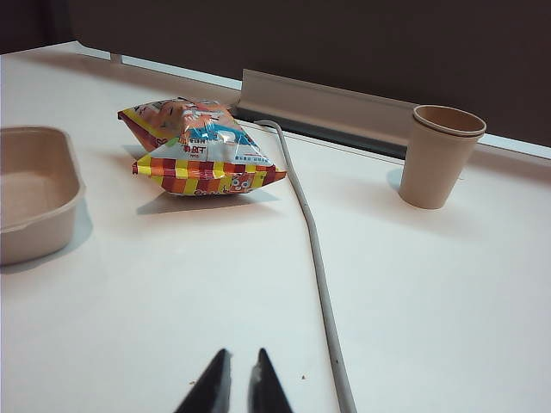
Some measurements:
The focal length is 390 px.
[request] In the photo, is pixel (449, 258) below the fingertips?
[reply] no
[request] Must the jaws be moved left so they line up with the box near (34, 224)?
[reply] yes
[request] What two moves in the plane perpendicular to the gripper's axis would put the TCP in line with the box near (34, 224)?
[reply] 0.172 meters left / 0.078 meters down
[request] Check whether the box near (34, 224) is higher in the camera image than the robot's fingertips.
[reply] yes
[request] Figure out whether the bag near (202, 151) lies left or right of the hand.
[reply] left
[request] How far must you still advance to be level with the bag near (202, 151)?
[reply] approx. 0.276 meters
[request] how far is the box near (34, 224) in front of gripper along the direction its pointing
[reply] approx. 0.169 meters
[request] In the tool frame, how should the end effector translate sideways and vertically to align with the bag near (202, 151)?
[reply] 0.070 meters left / 0.067 meters down
